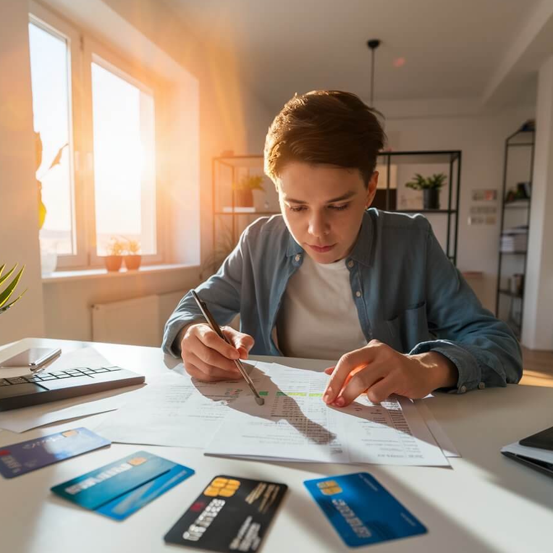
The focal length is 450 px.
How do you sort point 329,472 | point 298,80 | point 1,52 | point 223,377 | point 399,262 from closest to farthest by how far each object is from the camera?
point 329,472 < point 223,377 < point 399,262 < point 1,52 < point 298,80

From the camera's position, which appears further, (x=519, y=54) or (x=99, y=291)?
(x=519, y=54)

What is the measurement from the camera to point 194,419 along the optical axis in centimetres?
62

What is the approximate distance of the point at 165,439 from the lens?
0.55m

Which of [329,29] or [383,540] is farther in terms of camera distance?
[329,29]

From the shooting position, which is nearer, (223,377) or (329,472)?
(329,472)

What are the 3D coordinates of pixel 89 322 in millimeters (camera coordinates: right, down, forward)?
(-953, 235, 2303)

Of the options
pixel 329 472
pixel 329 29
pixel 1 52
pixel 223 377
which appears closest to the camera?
pixel 329 472

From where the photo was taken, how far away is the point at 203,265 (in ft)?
11.8

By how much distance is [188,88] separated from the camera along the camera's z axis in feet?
11.4

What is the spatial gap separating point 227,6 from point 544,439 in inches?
128

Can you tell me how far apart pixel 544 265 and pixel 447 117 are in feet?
7.66

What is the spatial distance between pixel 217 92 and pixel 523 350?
3.47m

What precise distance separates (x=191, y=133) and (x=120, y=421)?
125 inches

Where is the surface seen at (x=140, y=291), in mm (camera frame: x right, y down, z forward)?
(-824, 92, 2736)

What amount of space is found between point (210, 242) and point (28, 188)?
2.02 meters

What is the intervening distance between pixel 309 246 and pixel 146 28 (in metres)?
2.38

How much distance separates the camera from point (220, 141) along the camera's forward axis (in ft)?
13.1

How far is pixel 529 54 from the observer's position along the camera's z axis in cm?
355

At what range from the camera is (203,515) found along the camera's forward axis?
396mm

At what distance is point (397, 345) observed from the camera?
1138 mm

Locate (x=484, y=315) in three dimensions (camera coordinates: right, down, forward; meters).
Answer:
(0.46, 0.09, 0.99)

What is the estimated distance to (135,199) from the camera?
3.16 meters
